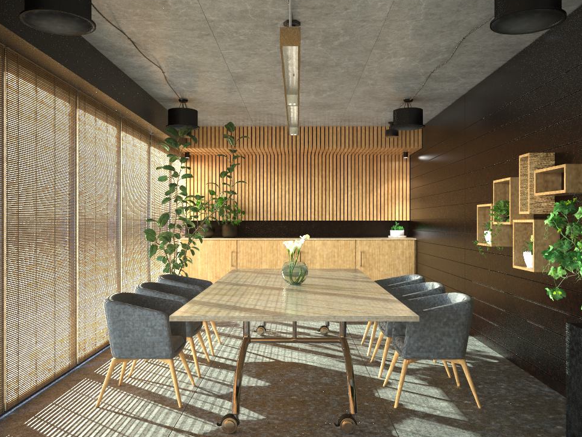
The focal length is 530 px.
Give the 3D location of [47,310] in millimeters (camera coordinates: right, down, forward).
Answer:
(-2366, 892, 5178)

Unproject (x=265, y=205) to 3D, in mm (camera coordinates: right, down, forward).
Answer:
(-564, -289, 11639)

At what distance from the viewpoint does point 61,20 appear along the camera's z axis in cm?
380

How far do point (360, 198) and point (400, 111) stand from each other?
148 inches

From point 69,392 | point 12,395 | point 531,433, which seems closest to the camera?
point 531,433

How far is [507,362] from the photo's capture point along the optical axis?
610cm

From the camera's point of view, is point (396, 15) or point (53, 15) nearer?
point (53, 15)

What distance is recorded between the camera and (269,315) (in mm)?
3898

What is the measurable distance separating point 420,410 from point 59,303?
3673 mm

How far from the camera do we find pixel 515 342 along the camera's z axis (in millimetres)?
5991

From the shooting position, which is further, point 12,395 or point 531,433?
point 12,395

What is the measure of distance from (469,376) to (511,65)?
141 inches

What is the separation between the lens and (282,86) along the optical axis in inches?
293

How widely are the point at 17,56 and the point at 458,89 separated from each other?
5.60 meters

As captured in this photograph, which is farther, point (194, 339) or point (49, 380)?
point (194, 339)

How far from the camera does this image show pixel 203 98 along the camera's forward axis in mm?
8176

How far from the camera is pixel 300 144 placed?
11041 millimetres

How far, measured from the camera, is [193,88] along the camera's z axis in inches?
296

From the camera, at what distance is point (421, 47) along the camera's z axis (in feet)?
18.9

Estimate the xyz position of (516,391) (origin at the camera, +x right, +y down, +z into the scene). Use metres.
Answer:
(2.15, 1.64, 5.04)

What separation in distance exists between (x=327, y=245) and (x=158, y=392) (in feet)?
21.0

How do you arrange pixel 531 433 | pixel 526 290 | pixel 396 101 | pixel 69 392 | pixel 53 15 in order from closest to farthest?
pixel 53 15 < pixel 531 433 < pixel 69 392 < pixel 526 290 < pixel 396 101

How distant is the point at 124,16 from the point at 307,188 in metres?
7.09
